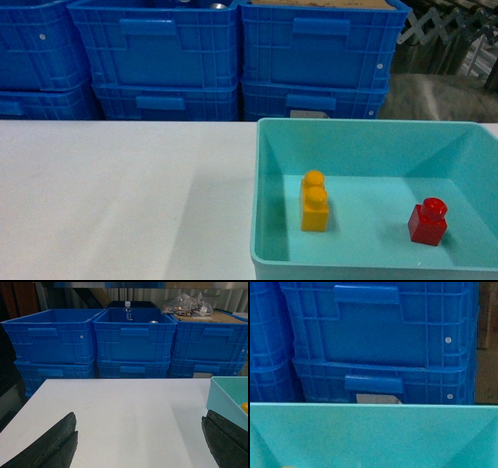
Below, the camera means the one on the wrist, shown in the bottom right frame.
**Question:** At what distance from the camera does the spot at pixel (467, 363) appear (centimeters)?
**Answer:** 66.5 cm.

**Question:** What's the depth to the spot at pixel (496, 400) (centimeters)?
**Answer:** 109.1 cm.

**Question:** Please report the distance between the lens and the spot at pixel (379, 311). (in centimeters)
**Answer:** 64.2 cm.

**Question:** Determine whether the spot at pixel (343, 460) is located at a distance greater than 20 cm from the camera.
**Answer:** Yes.

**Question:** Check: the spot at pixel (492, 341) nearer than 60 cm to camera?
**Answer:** No.

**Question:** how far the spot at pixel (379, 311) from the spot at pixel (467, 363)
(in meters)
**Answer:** 0.175 m.

